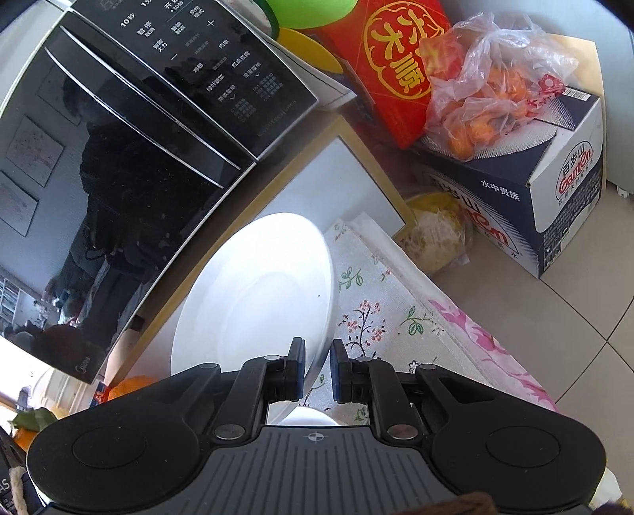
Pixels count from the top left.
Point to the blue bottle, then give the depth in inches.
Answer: no blue bottle in this image
Range to the point at 523,185 in inches?
Answer: 10.7
Which object, the point at 128,219 or the point at 462,344, has more distance to the camera?
Answer: point at 128,219
Find the dark carton and give the pixel.
Answer: 555,198
